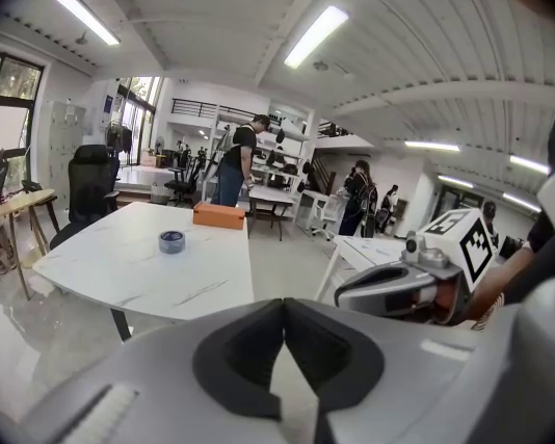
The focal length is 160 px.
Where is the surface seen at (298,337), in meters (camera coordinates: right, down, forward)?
(0.014, 0.075, 0.087)

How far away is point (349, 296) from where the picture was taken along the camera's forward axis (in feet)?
0.476

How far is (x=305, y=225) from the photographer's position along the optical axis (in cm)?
352.1

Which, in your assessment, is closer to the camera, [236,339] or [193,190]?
[236,339]

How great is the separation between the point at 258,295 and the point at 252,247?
818 millimetres

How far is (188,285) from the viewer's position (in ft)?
1.166

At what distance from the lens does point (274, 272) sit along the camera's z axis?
65.62 inches

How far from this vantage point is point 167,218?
672 millimetres

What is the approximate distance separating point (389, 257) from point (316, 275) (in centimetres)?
117.5

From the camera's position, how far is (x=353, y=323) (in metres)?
0.062

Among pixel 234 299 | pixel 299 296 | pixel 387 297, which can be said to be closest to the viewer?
pixel 387 297

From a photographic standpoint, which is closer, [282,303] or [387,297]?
[282,303]

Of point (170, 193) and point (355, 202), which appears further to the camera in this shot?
point (170, 193)

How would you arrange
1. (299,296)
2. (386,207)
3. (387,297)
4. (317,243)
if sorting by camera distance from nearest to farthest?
1. (387,297)
2. (299,296)
3. (317,243)
4. (386,207)

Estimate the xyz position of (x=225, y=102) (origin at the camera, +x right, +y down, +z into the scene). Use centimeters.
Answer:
(-231.7, -534.1, 582.0)

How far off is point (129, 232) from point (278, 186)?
3.676m

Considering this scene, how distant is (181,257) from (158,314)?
0.728 ft

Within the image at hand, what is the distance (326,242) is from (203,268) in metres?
2.697

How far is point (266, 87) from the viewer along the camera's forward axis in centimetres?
269.3

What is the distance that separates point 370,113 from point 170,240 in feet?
13.645

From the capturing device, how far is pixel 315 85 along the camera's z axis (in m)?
2.445

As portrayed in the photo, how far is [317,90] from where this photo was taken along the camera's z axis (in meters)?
2.614

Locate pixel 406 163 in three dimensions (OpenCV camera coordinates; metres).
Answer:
(4.203, -1.911, 4.100)
